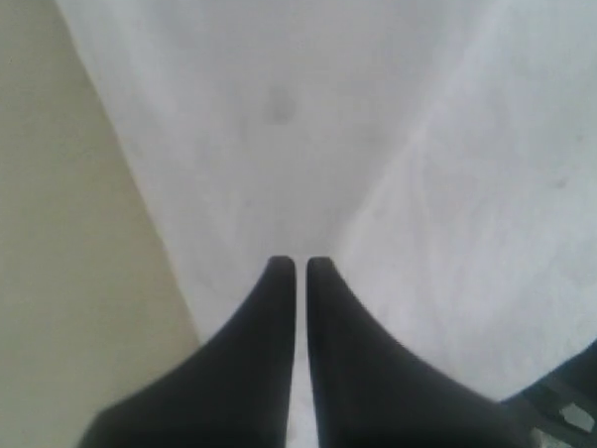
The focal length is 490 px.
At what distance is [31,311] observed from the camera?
5.48 inches

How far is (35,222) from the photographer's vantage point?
12.5cm

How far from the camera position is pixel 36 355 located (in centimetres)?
14.8

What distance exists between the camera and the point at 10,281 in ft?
0.431

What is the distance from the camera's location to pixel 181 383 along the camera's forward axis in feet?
0.231

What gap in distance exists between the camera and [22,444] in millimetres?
166

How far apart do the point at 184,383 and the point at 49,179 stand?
75mm

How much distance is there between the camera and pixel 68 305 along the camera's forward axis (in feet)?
0.467

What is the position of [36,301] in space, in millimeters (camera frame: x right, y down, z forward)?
(-72, 21, 138)

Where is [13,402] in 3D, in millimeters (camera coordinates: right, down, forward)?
(-87, 55, 155)

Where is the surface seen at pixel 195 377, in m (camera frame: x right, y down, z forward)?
(-0.015, 0.022, 0.072)

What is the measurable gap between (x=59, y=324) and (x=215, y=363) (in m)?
0.088

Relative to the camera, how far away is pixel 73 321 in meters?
0.146

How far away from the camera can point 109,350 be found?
0.513 ft
